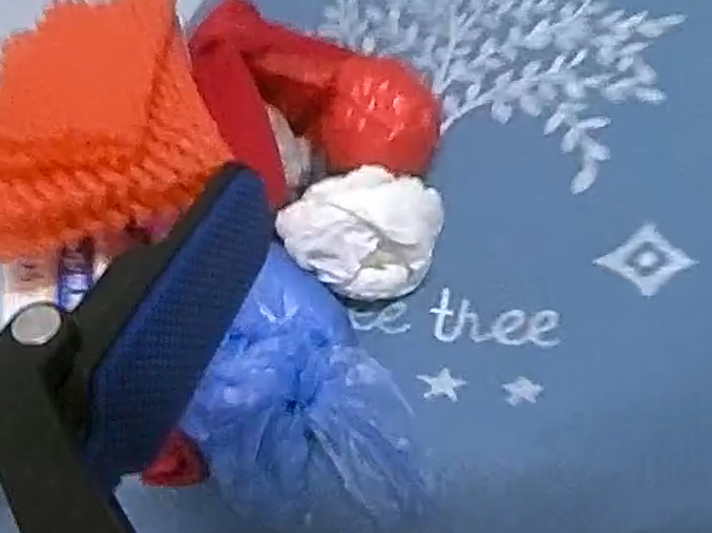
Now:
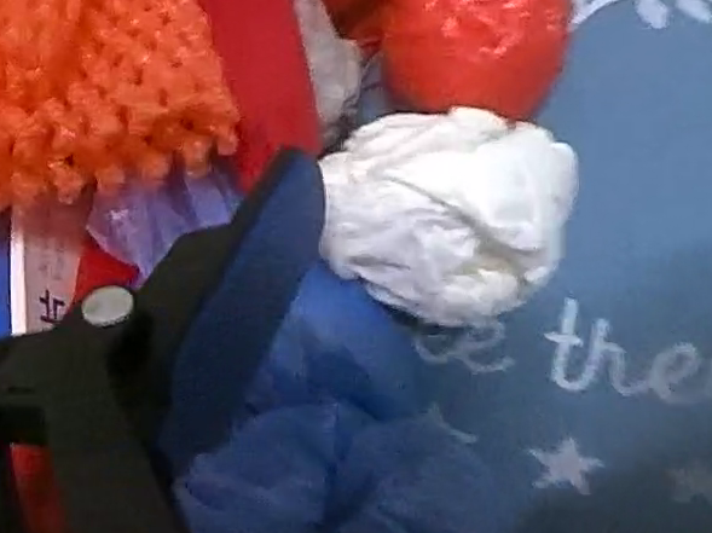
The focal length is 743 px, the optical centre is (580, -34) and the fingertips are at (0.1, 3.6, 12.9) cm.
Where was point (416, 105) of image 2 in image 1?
[343, 171]
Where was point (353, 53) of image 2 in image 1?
[305, 145]
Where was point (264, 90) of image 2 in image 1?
[252, 163]
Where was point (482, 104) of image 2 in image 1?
[379, 164]
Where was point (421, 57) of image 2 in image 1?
[345, 144]
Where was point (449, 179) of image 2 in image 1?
[359, 202]
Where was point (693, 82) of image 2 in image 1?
[526, 154]
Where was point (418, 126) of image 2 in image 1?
[342, 178]
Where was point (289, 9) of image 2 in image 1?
[264, 118]
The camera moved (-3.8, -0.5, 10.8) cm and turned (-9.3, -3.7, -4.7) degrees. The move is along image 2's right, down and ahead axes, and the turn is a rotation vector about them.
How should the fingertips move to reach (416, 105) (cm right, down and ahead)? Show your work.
In image 1: (343, 171)
Lens distortion: too large to triangulate
Depth ≈ 17.1 cm
Right of the camera ≈ -3.9 cm
Down from the camera ≈ 3.3 cm
Offset = (right, down, depth) - fingertips = (-3.9, 3.3, 17.1) - (0.1, 3.6, 12.9) = (-4.0, -0.3, 4.2) cm
Between the fingers? no
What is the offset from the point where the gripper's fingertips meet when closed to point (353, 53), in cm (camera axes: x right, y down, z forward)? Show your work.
In image 1: (305, 145)
Lens distortion: too large to triangulate
Depth ≈ 18.0 cm
Right of the camera ≈ -5.7 cm
Down from the camera ≈ 2.2 cm
Offset = (right, down, depth) - fingertips = (-5.7, 2.2, 18.0) - (0.1, 3.6, 12.9) = (-5.8, -1.4, 5.1) cm
Between the fingers? no
